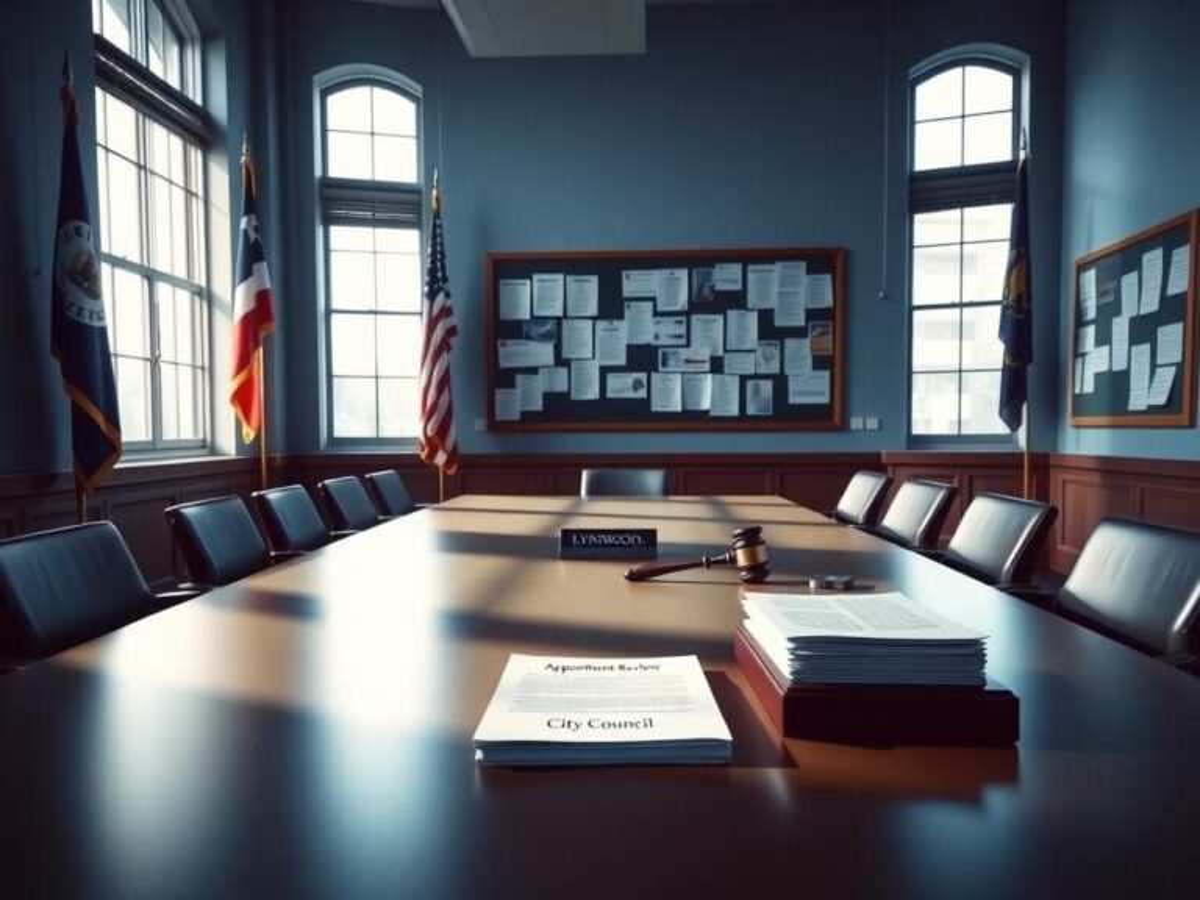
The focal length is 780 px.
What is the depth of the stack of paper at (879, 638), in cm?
80.9
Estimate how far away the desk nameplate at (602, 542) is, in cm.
199.6
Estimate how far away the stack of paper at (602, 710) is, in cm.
81.2
